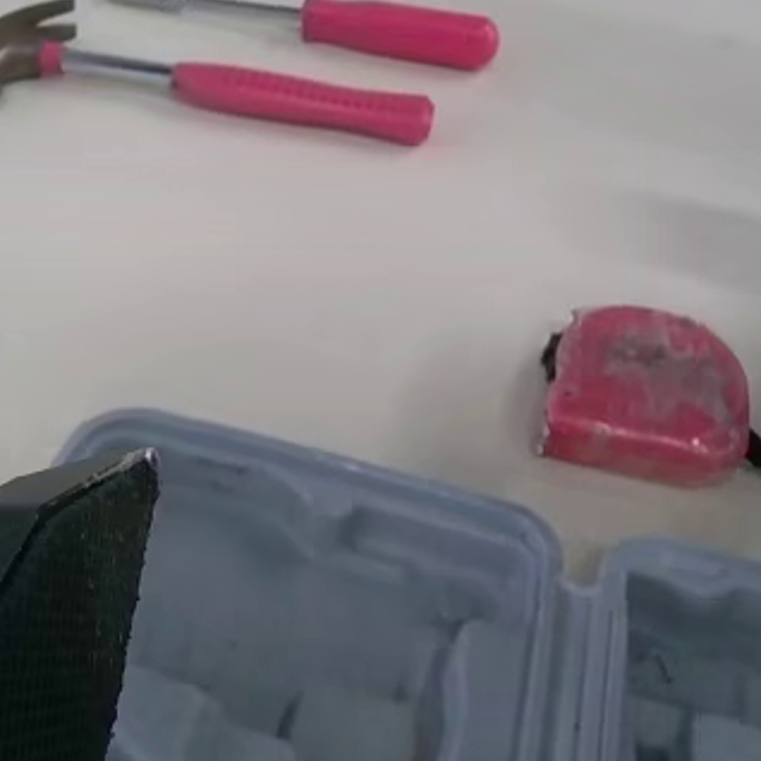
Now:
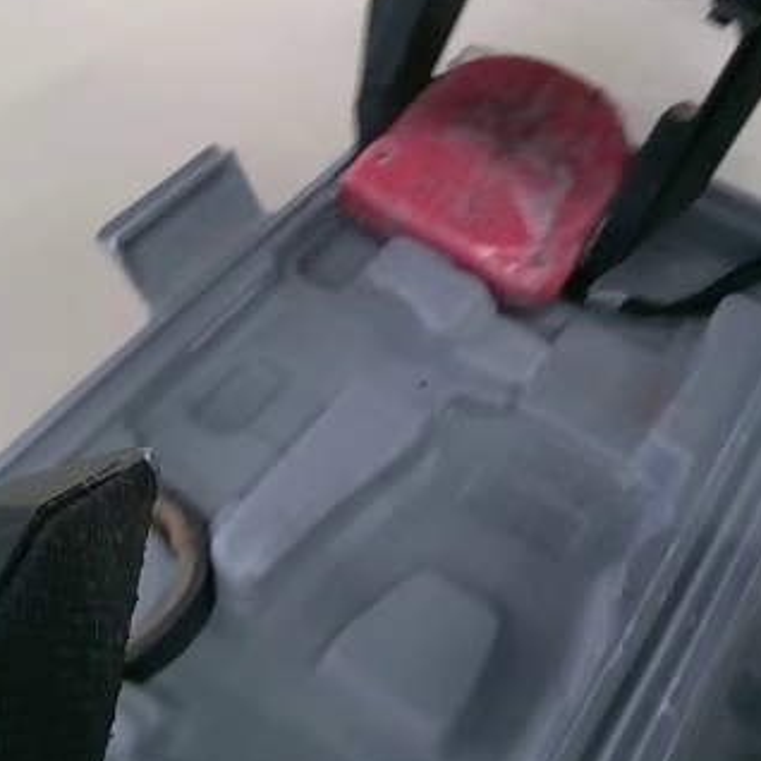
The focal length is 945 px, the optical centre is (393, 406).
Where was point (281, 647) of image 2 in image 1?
out of view
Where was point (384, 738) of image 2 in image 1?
out of view
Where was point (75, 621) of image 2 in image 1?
on the gripper
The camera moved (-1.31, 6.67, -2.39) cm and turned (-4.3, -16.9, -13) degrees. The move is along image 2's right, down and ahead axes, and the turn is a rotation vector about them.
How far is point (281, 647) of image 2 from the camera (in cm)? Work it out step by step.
Same point in image 1: out of view, so can't triangulate
Estimated depth ≈ 17.1 cm
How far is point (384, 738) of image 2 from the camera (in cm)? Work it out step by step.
Same point in image 1: out of view, so can't triangulate
Estimated depth ≈ 16.2 cm
